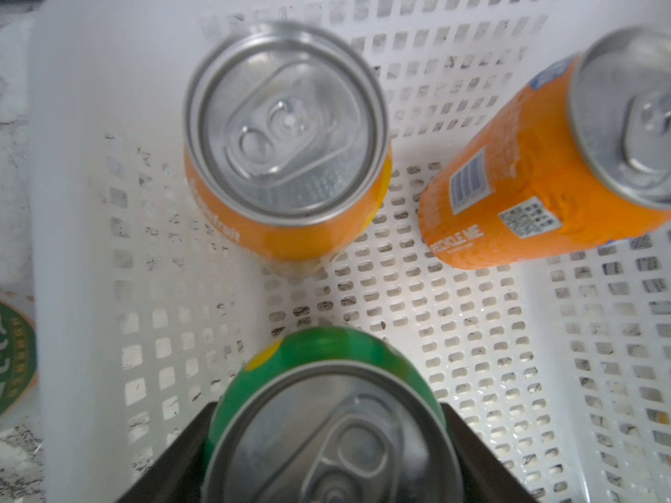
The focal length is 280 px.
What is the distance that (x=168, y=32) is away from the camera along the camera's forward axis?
0.343 ft

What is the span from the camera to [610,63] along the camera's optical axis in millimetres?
87

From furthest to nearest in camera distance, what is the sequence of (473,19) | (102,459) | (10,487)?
(10,487) > (473,19) > (102,459)

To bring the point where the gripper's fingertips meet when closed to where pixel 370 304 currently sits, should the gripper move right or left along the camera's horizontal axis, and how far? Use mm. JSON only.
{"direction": "right", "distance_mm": 26}

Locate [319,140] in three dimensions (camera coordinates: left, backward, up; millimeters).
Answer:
(4, -75, 27)

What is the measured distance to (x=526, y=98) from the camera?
102mm

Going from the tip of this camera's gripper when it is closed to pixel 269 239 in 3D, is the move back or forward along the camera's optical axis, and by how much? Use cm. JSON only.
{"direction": "back", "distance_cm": 1.8}

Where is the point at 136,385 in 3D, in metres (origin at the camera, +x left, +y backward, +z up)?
(0.071, -0.097, -0.045)

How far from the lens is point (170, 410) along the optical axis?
11.3cm

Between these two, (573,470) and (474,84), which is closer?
(474,84)

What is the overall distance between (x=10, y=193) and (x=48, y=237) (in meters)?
0.16

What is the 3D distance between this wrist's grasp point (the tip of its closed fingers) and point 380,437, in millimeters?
40

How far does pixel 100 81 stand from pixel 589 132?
15.6cm

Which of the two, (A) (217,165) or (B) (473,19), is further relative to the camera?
(B) (473,19)

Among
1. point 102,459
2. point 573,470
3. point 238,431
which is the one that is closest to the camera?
point 238,431

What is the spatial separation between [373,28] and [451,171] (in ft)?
0.24

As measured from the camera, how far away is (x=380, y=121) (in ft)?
0.25

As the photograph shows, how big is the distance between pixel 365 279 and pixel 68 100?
16.0 centimetres

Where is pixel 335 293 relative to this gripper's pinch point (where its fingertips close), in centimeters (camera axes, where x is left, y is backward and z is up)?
(-0.3, -9.1, 2.6)

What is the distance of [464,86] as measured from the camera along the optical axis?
164mm

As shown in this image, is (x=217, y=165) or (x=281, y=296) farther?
(x=281, y=296)

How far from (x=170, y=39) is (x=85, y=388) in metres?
0.12

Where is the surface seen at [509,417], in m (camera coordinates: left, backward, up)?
(-0.112, -0.186, -0.101)

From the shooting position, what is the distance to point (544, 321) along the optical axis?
0.20 m

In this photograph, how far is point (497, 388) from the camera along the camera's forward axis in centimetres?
18.8

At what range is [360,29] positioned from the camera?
125 mm

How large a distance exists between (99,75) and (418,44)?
5.20 inches
